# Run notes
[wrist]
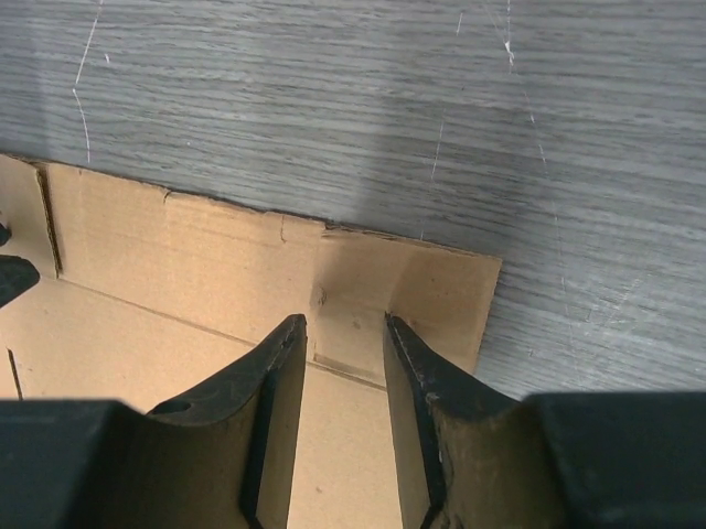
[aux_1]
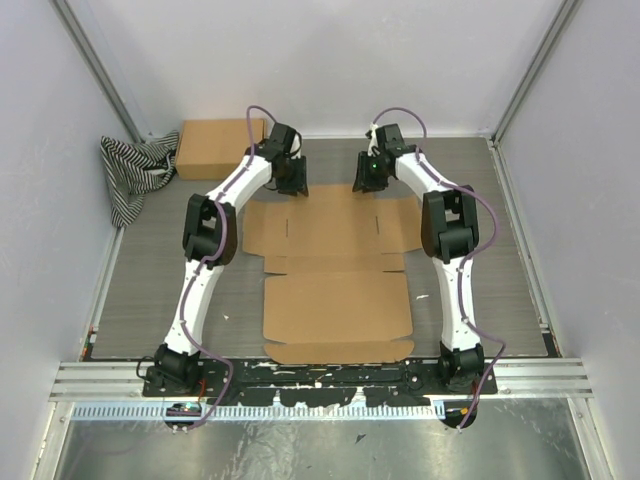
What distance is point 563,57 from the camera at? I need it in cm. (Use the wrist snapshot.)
10.9 centimeters
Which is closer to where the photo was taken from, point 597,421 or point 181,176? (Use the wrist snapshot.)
Point 597,421
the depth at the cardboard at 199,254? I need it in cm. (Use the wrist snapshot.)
17.5 centimeters
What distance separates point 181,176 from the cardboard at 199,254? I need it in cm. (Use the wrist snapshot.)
3.1 centimeters
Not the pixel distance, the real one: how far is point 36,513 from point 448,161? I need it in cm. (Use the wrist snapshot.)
12.1 centimeters
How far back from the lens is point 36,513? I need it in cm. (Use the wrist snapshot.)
3.0 centimeters
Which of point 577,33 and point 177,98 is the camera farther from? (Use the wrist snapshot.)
Point 177,98
